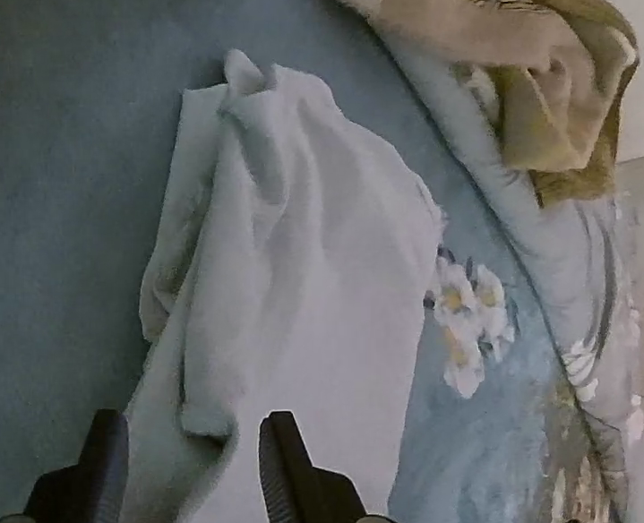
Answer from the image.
| direct distance the surface at (356, 116)–the surface at (598, 1) | 34.8 centimetres |
| the surface at (598, 1) z distance from camera | 47.7 centimetres |
| sensor-to-surface at (417, 468) distance | 34.1 centimetres |
| depth to the surface at (209, 342) | 18.9 centimetres |
| depth to the surface at (29, 477) | 14.9 centimetres |
| the surface at (356, 116) distance from lens | 35.7 centimetres |
| sensor-to-surface at (445, 64) distance | 40.5 centimetres |
